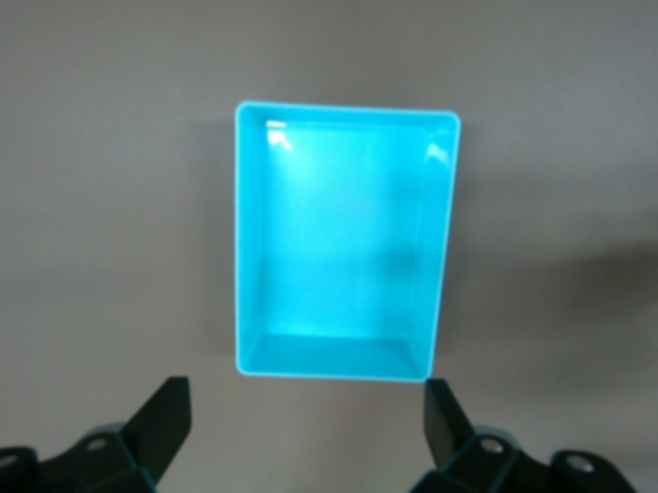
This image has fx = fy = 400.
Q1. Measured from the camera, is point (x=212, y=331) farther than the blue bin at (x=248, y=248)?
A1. Yes

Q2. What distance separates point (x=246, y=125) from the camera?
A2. Approximately 45.1 centimeters.

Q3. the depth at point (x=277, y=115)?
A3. I'd estimate 48.0 centimeters.

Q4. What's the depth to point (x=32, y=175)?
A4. 53.3 centimeters, roughly.

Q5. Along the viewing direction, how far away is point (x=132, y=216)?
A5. It's about 54.7 centimeters away.

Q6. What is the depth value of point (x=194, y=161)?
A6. 53.2 centimeters.

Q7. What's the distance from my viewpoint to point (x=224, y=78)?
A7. The depth is 50.9 centimeters.

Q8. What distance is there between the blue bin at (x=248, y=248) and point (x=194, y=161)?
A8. It's about 14.4 centimeters.

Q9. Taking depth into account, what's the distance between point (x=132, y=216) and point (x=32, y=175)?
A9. Straight line: 14.0 centimeters.

